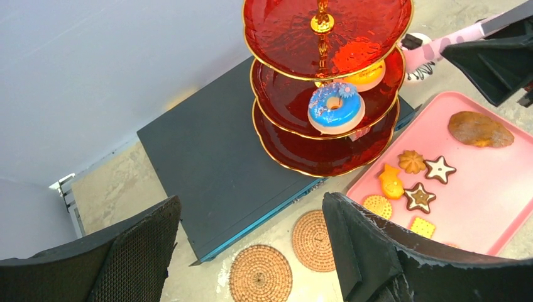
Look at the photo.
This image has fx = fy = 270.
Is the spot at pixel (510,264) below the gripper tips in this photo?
Yes.

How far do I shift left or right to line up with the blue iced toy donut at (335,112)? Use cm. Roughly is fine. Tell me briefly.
Roughly 9 cm right.

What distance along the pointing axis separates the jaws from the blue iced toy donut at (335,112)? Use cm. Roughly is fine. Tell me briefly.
17 cm or so.

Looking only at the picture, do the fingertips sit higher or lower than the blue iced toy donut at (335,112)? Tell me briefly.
The fingertips are lower in the picture.

